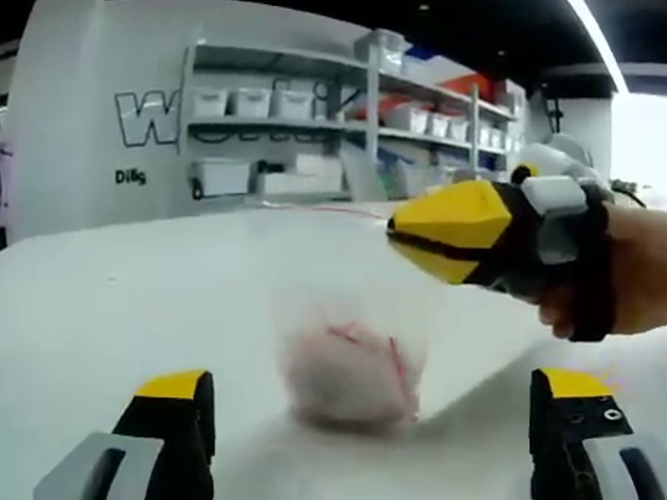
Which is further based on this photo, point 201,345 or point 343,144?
point 343,144

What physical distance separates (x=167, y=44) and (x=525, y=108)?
507.0cm

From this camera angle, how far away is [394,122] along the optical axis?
113.69 inches

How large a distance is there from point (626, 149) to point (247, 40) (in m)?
5.41

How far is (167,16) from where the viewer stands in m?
1.86

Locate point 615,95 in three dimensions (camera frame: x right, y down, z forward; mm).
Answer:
(4400, -2481, 2883)

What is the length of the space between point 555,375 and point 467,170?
12.660 feet

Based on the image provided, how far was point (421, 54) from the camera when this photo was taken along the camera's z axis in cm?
315.7

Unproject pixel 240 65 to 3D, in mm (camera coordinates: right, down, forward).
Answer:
(-830, -1530, 2185)

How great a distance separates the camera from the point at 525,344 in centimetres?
22.4

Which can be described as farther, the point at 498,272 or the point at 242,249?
the point at 242,249

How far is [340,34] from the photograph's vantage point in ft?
8.88

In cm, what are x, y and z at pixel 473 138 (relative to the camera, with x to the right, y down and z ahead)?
(163.6, -133.8, 323.6)

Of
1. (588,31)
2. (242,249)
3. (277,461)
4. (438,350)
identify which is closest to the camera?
(277,461)

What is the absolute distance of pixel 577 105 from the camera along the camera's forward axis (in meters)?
3.50

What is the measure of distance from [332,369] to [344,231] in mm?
586

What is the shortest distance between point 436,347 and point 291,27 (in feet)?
10.60

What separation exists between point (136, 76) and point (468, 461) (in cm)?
292.8

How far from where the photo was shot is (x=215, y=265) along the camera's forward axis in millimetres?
467

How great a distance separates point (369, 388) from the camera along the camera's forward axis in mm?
138

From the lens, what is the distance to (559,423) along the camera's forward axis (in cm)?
5.8

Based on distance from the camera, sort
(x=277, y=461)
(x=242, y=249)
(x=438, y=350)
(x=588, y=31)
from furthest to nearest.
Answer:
(x=588, y=31) > (x=242, y=249) > (x=438, y=350) > (x=277, y=461)
